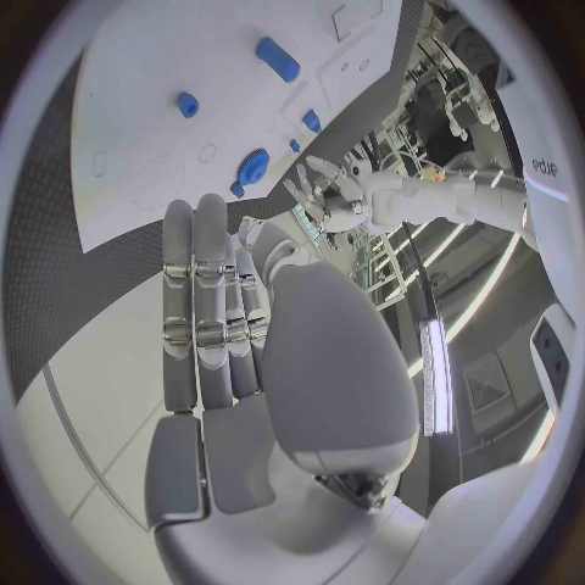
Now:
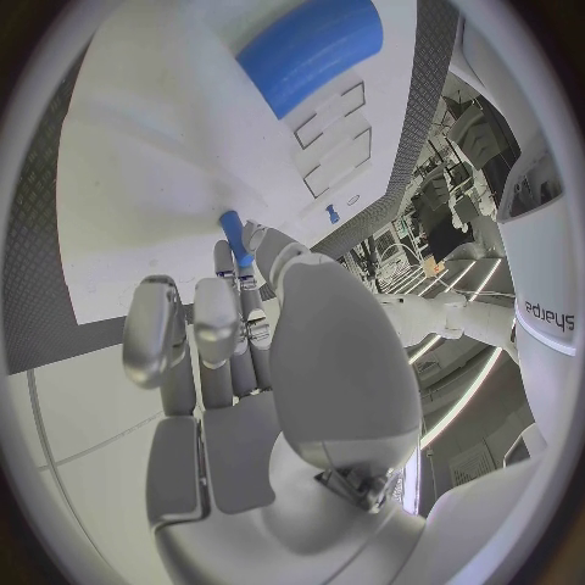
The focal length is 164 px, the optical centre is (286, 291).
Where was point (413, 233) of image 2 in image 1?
[410, 142]
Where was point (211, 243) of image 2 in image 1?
[239, 87]
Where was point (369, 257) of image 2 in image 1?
[372, 155]
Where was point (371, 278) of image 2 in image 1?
[375, 172]
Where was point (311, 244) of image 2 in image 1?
[324, 120]
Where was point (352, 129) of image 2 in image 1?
out of view
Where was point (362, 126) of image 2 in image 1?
out of view
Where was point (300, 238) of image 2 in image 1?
[316, 105]
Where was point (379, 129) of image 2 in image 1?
out of view
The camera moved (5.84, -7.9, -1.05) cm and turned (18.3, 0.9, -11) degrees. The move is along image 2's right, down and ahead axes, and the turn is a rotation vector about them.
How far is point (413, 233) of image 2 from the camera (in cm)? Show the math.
In image 1: (410, 142)
Lens distortion: too large to triangulate
Depth: about 257.8 cm
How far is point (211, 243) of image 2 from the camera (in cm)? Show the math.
In image 1: (239, 87)
Lens distortion: too large to triangulate
Depth: about 15.8 cm
